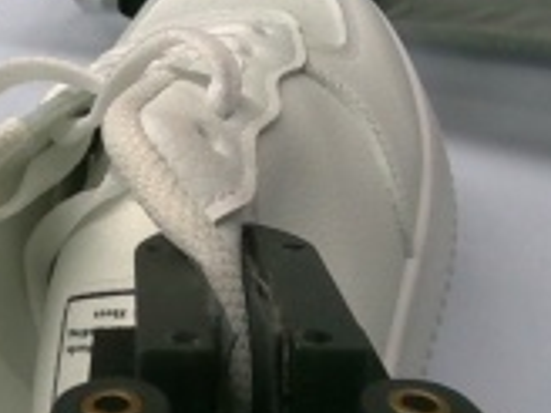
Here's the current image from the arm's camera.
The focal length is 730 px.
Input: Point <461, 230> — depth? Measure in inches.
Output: 11.6 inches
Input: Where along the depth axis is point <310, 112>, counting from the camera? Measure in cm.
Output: 16.8 centimetres
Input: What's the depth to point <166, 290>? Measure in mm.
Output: 93 millimetres
